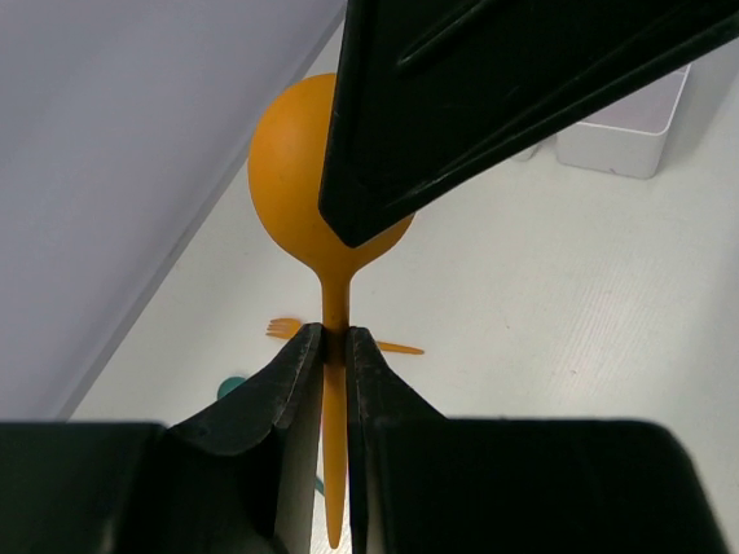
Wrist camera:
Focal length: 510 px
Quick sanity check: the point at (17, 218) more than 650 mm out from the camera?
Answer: no
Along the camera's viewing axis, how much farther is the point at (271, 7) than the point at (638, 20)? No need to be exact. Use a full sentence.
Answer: The difference in camera distance, the point at (271, 7) minus the point at (638, 20), is 583 mm.
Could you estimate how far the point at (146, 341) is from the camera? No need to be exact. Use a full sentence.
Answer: From the viewpoint of this photo, the point at (146, 341) is 603 mm away.
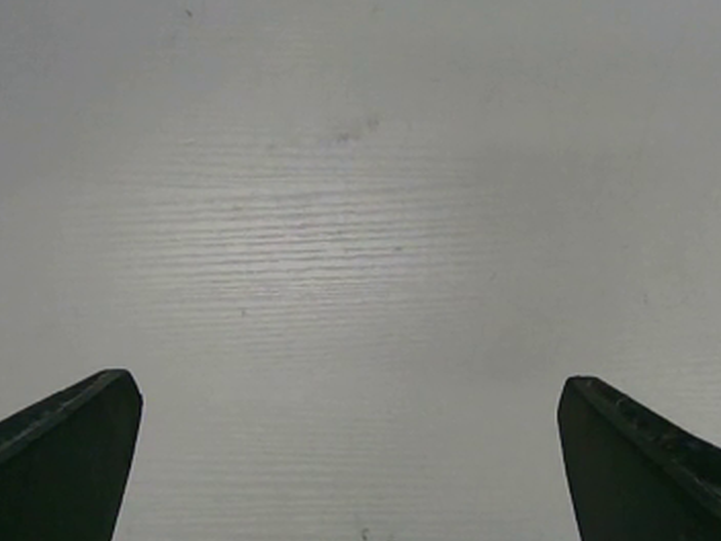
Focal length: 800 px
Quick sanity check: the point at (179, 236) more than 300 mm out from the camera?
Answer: yes
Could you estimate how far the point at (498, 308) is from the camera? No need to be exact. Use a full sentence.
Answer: From the viewpoint of this photo, the point at (498, 308) is 353 mm away.
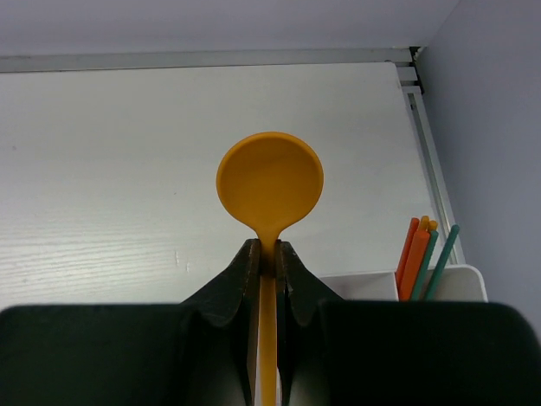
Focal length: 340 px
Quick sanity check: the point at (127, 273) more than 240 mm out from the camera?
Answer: yes
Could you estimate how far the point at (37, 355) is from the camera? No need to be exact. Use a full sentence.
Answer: From the viewpoint of this photo, the point at (37, 355) is 31 mm away.
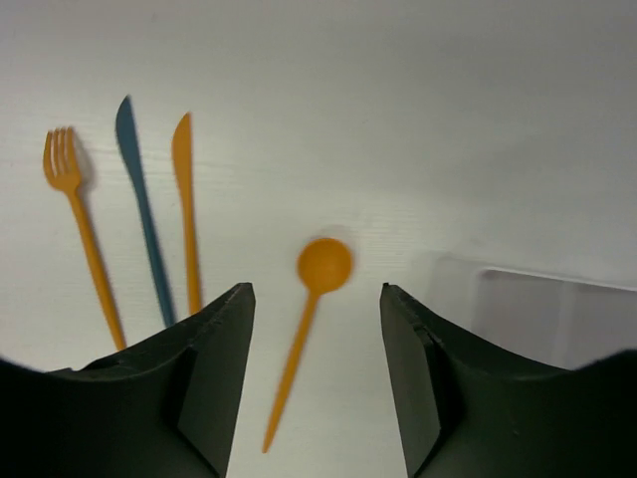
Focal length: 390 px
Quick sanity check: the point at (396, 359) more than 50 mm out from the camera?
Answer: yes
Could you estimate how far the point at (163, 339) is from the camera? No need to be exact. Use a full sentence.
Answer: From the viewpoint of this photo, the point at (163, 339) is 92 mm away.
